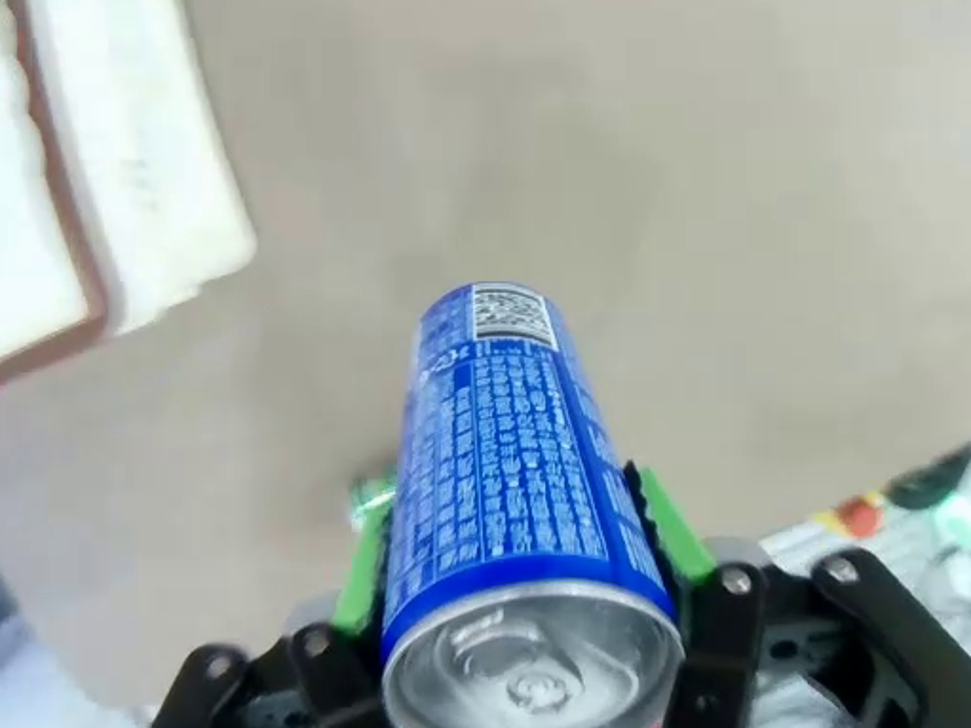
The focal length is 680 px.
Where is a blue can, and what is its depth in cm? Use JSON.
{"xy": [510, 474], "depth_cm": 11.4}
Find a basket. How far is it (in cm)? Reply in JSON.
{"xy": [57, 179], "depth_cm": 22.0}
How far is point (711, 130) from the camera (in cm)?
44.8
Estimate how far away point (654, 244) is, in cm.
46.6
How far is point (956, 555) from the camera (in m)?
0.695
